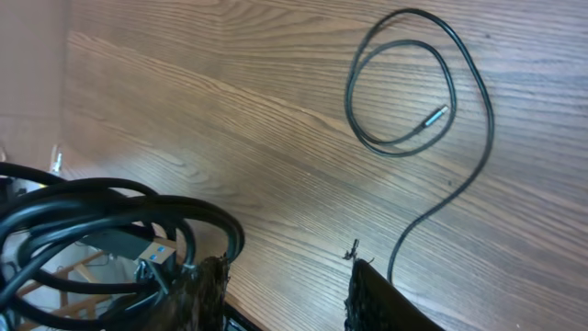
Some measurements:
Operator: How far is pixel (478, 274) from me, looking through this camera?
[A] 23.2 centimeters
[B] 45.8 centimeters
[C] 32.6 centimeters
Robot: C
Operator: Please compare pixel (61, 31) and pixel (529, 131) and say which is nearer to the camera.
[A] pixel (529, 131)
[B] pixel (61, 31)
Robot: A
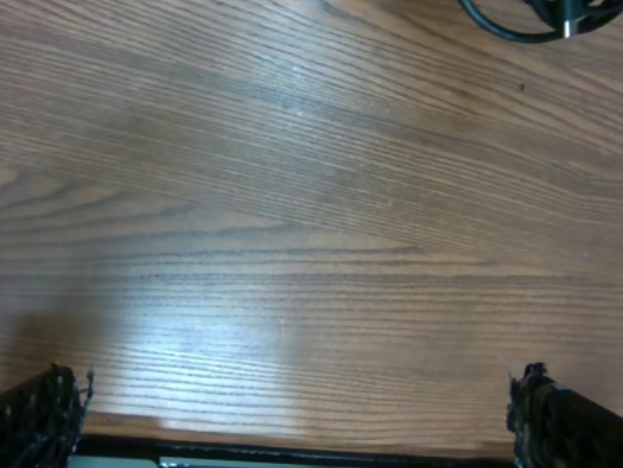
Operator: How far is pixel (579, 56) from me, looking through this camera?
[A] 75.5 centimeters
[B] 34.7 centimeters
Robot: B
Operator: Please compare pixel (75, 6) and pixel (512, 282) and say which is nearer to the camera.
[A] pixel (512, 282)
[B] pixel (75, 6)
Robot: B
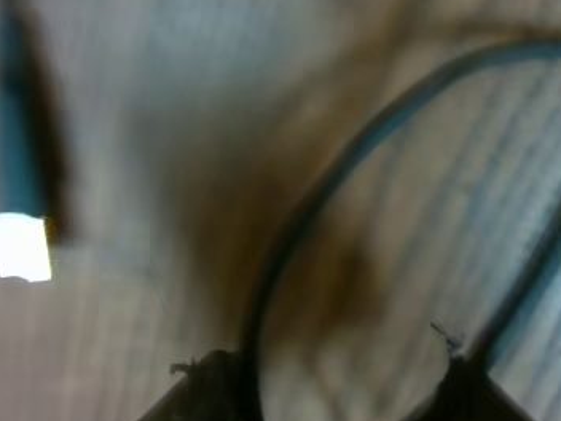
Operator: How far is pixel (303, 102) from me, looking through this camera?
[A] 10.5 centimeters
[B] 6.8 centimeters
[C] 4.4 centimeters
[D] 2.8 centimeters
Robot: A
